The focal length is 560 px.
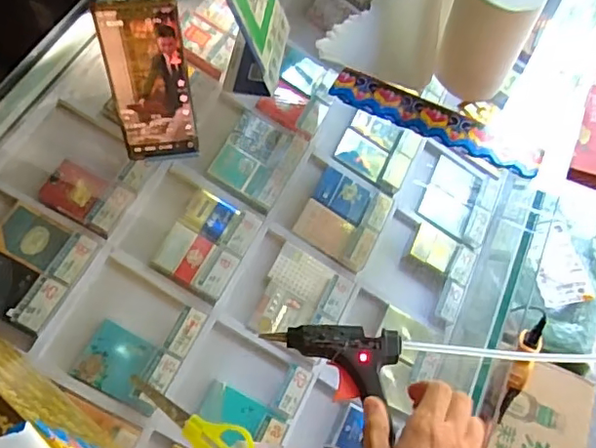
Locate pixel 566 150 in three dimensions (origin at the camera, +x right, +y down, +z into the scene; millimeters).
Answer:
(433, -118, 907)

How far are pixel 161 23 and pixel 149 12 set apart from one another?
14 millimetres

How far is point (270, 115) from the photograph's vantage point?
2.411ft

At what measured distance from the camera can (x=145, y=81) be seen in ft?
1.735

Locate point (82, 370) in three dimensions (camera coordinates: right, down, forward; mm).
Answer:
(-218, 148, 563)

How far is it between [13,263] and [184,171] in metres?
0.213

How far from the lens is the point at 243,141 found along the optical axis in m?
0.708

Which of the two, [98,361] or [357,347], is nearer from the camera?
[357,347]

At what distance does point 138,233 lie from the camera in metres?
0.638

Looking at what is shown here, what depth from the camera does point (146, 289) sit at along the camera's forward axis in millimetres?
618

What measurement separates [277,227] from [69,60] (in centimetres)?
31.2

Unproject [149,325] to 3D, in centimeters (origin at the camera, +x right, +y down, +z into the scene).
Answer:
(-16.2, 11.1, 60.9)

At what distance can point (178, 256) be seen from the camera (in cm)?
62.8

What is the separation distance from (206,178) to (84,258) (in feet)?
0.567

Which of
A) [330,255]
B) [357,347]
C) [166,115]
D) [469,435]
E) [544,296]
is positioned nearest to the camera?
[469,435]

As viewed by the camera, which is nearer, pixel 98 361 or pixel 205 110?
pixel 98 361

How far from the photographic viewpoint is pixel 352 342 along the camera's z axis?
48.4 centimetres

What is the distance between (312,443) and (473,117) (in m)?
0.408

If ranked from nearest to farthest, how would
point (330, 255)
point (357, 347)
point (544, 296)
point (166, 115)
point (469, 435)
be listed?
1. point (469, 435)
2. point (357, 347)
3. point (166, 115)
4. point (330, 255)
5. point (544, 296)

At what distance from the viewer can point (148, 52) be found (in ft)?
1.674

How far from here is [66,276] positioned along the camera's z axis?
0.576 meters

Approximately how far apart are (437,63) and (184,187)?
1.061 feet

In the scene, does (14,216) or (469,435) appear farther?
(14,216)
